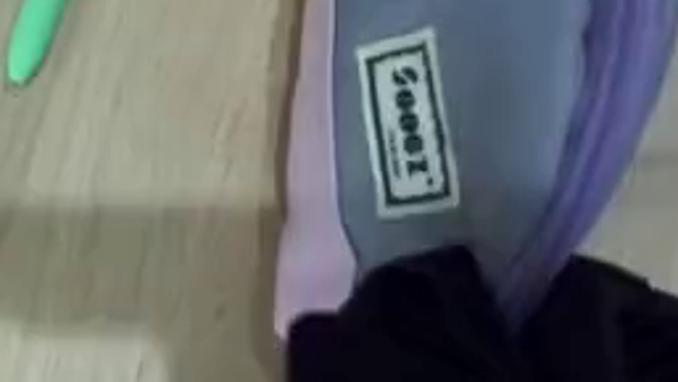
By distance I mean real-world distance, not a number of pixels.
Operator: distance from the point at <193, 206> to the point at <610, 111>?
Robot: It comes to 4.4 in.
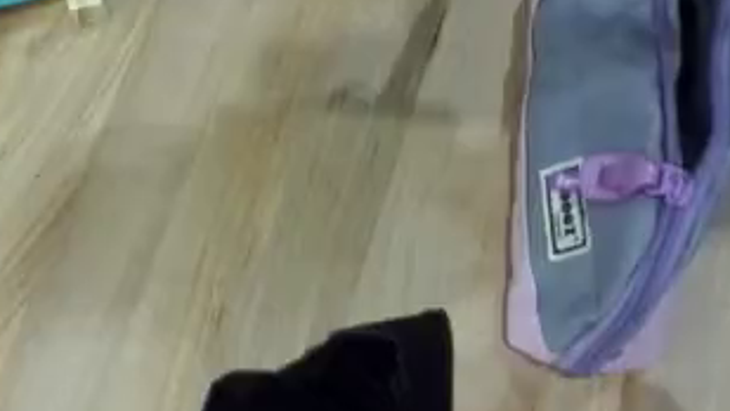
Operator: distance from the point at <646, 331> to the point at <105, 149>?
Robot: It comes to 10.2 in.
